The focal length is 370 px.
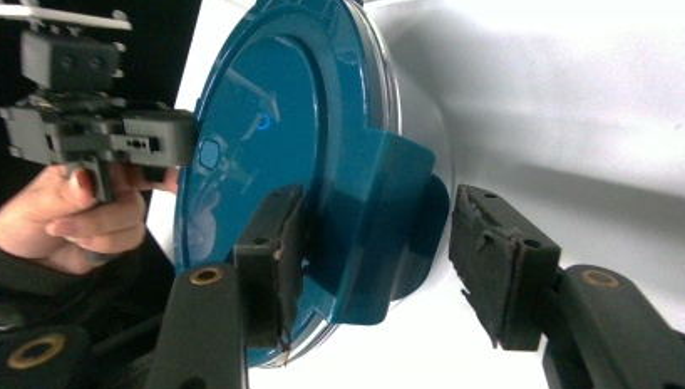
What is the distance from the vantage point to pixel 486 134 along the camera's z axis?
14.0cm

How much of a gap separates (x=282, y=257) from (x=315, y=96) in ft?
0.181

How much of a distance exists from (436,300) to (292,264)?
0.284 ft

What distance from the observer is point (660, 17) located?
10.4cm

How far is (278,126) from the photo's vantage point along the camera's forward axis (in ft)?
0.420

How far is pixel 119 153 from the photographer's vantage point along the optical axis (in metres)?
0.192

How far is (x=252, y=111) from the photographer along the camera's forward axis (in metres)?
0.147

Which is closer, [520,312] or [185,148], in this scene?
[520,312]

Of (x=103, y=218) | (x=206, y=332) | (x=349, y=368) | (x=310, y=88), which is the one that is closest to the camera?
(x=206, y=332)

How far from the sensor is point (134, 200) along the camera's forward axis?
0.788 feet

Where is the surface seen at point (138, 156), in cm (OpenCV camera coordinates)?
(-10.6, -2.0, 18.9)

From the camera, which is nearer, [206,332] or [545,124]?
[206,332]

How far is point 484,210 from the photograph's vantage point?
0.082 meters

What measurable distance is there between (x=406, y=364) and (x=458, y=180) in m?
0.080

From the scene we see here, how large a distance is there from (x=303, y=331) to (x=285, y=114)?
70 millimetres

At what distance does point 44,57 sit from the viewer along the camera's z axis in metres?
0.218

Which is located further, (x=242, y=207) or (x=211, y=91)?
(x=211, y=91)

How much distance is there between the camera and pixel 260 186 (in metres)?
0.133

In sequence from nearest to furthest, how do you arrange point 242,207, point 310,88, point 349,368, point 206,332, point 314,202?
1. point 206,332
2. point 314,202
3. point 310,88
4. point 242,207
5. point 349,368

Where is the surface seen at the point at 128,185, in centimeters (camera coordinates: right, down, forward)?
(-13.7, -0.6, 23.2)

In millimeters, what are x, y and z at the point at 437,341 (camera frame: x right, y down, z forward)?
(38, 58, 143)

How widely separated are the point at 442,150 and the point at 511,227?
8.6cm

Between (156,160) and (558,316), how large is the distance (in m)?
0.186
